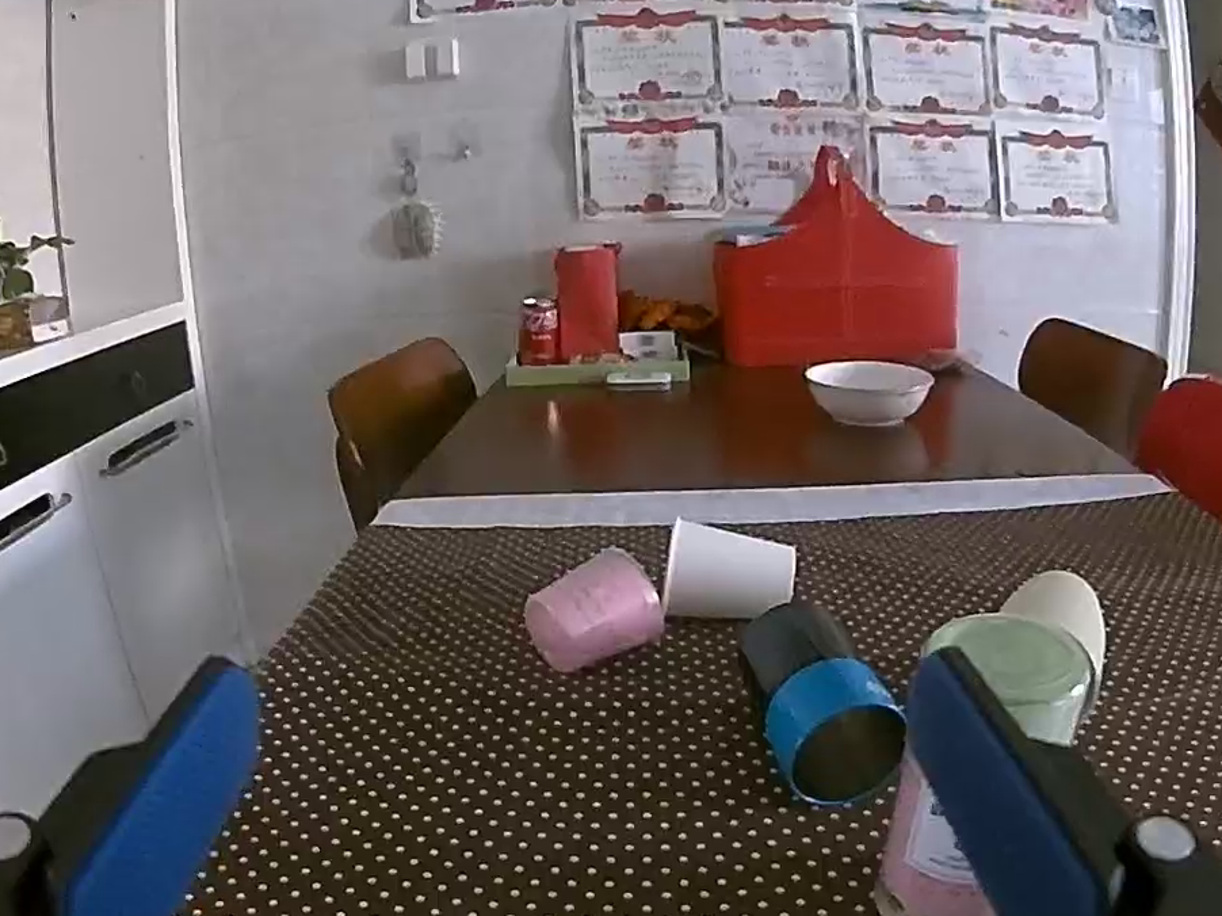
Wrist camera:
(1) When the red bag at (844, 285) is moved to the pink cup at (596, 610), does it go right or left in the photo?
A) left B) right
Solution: A
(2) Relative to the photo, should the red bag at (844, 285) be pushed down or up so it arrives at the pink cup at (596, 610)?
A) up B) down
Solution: B
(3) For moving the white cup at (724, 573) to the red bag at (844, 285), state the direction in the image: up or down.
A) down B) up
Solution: B
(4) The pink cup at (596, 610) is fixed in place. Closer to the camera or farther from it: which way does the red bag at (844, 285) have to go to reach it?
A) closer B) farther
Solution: A
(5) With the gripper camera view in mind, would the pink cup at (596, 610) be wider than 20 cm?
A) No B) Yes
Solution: A
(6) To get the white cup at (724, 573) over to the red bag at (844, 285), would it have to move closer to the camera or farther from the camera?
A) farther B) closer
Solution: A
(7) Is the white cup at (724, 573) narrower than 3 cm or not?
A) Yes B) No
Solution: B
